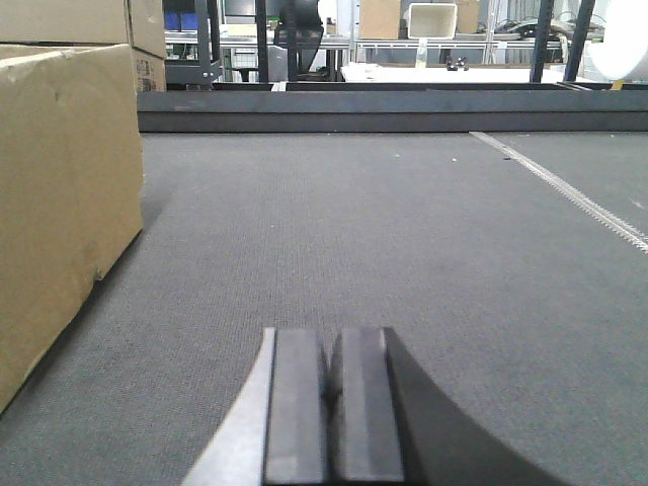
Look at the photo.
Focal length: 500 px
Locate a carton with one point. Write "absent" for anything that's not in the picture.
[61, 193]
